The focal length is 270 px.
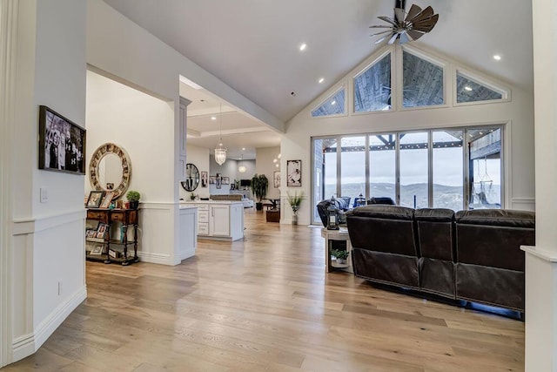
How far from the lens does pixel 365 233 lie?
10.1 feet

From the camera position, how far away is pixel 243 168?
15.9 m

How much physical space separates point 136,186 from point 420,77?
7554mm

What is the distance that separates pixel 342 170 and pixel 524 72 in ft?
15.0

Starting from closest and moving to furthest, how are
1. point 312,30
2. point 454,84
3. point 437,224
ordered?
point 437,224 < point 312,30 < point 454,84

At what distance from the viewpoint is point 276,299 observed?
9.27ft

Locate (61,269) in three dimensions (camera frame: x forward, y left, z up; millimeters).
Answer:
(2320, 1858, -715)

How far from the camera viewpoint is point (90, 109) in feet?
15.3

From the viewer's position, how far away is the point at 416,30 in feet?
16.5

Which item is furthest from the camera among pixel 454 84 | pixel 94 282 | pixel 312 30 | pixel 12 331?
pixel 454 84

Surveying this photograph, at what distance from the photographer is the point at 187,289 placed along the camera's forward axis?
3.10 metres

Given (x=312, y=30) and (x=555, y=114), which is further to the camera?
(x=312, y=30)

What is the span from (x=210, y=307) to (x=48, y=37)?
104 inches

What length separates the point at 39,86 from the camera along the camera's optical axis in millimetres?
1991

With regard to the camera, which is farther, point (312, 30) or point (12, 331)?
point (312, 30)

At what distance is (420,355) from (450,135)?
6.95 metres

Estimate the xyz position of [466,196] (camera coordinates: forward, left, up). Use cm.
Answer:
(702, -488, -27)

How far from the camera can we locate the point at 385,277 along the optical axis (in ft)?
9.90

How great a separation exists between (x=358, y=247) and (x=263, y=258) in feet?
5.93

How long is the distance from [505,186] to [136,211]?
8.20m

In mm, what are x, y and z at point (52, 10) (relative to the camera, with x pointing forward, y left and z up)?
(2150, 1791, 1394)

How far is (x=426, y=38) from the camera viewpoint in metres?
6.80
